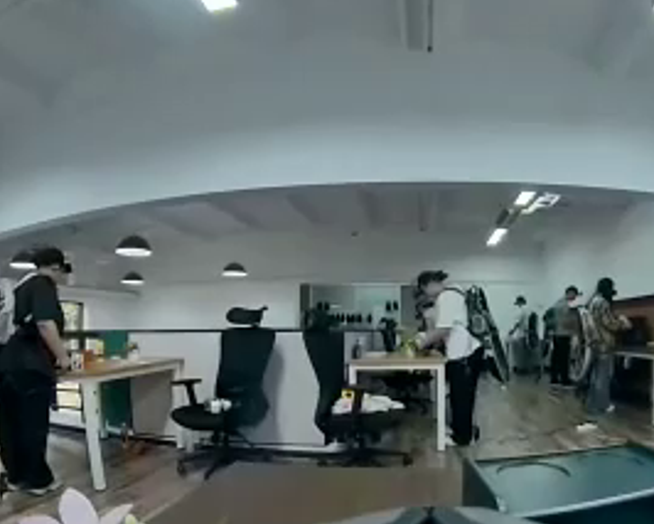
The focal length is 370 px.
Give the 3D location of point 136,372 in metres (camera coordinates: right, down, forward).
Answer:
(-1.350, 0.717, 2.497)

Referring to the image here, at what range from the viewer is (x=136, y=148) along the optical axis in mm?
3576

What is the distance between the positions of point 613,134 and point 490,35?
1.329 meters

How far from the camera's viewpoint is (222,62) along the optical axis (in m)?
3.463

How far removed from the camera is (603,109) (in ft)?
8.260

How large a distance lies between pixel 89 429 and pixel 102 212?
2.354 m

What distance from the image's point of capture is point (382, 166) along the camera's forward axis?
114.88 inches

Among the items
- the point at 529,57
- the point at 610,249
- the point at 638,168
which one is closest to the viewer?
the point at 638,168

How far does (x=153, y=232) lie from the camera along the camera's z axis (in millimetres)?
6009

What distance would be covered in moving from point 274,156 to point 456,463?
280.5 centimetres

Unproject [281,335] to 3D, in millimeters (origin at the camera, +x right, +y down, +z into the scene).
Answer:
(-344, 534, 2749)

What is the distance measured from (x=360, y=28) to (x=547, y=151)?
1882 mm

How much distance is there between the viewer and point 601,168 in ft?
8.057

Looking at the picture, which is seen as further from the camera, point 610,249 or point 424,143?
point 610,249

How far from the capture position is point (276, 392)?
2704 mm

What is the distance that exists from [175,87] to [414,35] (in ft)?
7.335

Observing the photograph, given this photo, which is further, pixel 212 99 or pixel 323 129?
pixel 212 99

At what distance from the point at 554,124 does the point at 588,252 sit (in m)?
2.847

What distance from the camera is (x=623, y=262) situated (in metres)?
4.026

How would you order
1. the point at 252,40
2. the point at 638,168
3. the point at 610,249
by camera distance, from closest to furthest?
the point at 638,168, the point at 252,40, the point at 610,249

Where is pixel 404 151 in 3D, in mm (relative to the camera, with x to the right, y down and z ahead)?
(581, -886, 2892)

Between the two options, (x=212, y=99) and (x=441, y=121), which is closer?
(x=441, y=121)

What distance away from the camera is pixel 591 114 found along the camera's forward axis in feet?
8.337
